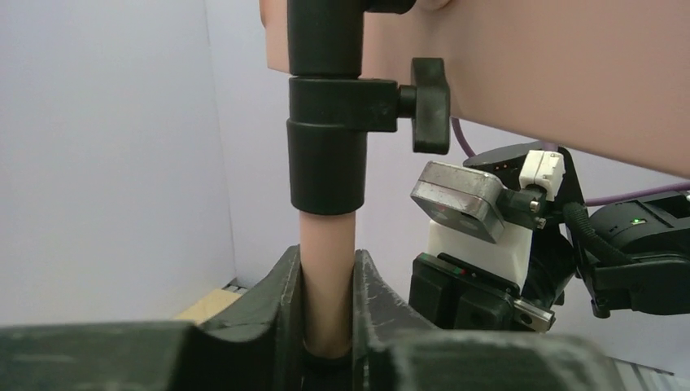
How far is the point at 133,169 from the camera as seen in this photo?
579mm

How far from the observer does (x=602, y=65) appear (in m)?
0.085

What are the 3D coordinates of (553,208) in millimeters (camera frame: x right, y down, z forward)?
(137, 7, 235)

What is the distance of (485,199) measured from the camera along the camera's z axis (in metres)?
0.165

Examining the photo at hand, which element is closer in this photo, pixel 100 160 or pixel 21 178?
pixel 21 178

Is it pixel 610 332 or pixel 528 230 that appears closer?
pixel 528 230

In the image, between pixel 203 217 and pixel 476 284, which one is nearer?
pixel 476 284

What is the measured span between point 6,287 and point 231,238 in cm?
41.1

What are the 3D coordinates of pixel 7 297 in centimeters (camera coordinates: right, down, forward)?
(-43.6, 12.8, 44.4)

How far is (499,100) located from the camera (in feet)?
0.339

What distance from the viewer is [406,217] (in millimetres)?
630

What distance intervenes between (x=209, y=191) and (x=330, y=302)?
0.698 meters

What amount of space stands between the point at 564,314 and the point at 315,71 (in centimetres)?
64.8

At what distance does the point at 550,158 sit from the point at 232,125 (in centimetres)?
67.5

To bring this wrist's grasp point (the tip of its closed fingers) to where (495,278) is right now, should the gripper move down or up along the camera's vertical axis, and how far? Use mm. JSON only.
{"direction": "down", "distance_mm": 20}

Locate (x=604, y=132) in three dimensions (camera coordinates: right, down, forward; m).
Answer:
(0.064, -0.016, 0.087)

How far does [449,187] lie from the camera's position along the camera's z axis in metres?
0.176

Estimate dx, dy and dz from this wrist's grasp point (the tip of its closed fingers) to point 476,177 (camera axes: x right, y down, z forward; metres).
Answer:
(0.069, -0.034, 0.022)

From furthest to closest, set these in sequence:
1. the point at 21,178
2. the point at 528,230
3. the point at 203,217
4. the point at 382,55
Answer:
the point at 203,217 → the point at 21,178 → the point at 528,230 → the point at 382,55

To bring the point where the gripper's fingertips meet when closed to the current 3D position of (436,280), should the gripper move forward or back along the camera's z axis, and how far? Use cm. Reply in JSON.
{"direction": "forward", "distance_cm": 4.8}

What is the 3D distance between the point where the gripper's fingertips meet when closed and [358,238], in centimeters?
53.5

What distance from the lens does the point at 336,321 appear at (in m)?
0.110

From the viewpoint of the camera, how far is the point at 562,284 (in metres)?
0.252

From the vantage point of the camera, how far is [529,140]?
1.705 ft

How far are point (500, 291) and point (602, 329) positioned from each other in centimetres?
52.6

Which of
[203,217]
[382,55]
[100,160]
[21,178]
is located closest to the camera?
[382,55]

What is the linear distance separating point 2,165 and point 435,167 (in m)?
0.528
